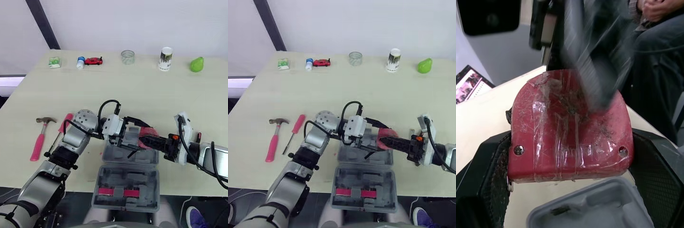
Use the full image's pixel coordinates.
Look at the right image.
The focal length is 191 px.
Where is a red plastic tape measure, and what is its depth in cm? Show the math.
Location: (570, 130)
Edge pixels: (511, 128), (630, 121)
Apparent span = sqrt((630 - 511)**2 + (128 - 121)**2) = 119 px
Actual span ~ 5.4 cm
Depth = focal length * actual span / apparent span = 191 * 5.4 / 119 = 8.7 cm
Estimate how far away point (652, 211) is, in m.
0.074
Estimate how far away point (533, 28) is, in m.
0.115
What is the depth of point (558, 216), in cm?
20.7
